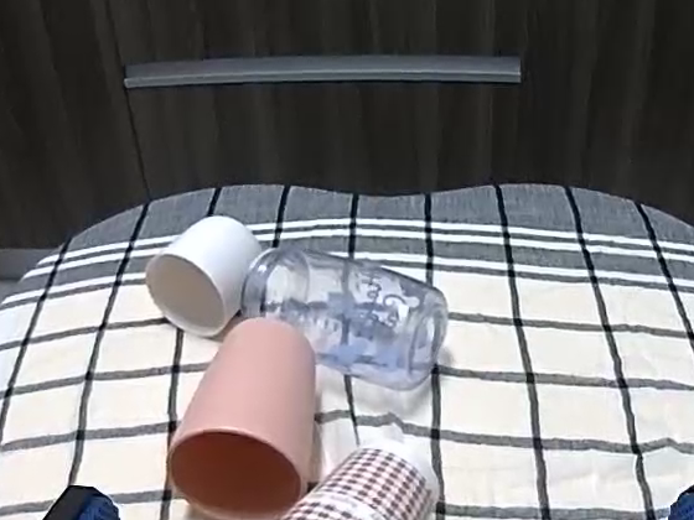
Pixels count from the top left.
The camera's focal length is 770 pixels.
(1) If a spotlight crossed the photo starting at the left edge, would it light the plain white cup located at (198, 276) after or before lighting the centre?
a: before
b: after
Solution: a: before
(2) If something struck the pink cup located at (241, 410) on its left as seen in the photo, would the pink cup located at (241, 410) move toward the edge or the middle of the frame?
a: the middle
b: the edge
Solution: a: the middle
